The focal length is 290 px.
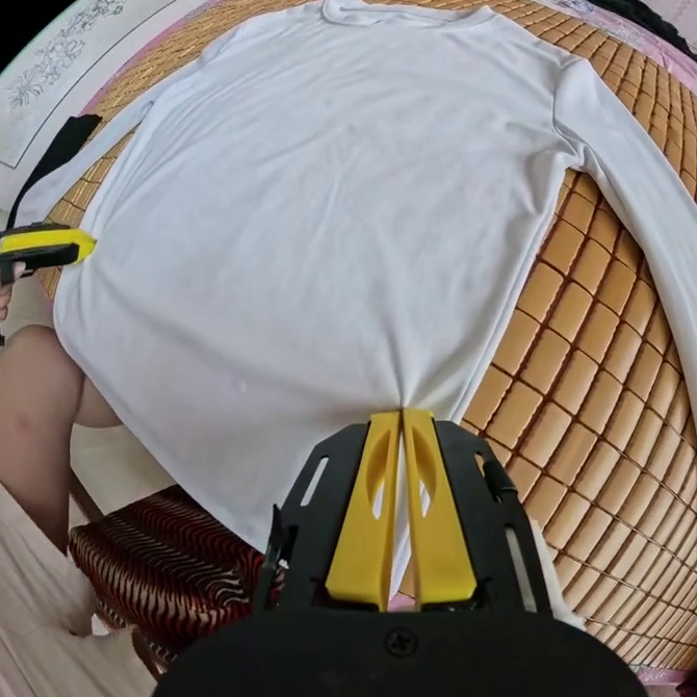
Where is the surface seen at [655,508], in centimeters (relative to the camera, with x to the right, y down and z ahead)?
(25.8, 12.0, 12.6)

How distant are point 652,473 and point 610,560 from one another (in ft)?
0.278

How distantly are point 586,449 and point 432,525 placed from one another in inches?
7.21

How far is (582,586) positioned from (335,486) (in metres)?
0.253

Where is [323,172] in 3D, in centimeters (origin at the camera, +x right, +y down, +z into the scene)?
(-2.5, -14.3, 22.1)

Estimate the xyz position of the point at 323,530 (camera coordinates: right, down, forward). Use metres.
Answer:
(-0.008, 0.045, 0.065)

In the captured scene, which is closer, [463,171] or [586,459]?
[586,459]

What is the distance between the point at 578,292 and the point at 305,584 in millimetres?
243

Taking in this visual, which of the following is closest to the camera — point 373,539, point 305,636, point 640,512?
point 305,636

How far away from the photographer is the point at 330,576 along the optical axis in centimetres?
5.2

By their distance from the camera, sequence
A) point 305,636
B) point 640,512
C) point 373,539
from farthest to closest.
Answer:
point 640,512
point 373,539
point 305,636

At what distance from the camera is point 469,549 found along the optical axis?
5.3 cm

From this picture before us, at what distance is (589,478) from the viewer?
0.152m

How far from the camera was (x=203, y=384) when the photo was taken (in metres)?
0.214

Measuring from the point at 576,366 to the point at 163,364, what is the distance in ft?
1.074

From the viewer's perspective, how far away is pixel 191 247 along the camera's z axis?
0.236m

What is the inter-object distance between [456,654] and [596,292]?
0.812 feet

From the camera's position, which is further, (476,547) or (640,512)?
(640,512)

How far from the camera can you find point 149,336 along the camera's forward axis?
23.4cm

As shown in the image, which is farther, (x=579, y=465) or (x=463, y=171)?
(x=463, y=171)

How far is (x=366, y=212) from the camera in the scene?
205mm

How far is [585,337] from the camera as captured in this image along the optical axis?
171mm

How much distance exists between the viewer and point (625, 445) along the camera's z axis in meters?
0.148
